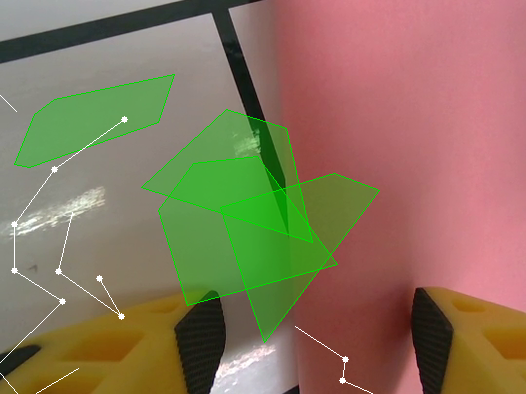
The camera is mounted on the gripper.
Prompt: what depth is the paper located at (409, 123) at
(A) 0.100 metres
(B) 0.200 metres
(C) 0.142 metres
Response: A

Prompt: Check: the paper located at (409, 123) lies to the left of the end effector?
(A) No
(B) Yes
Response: A

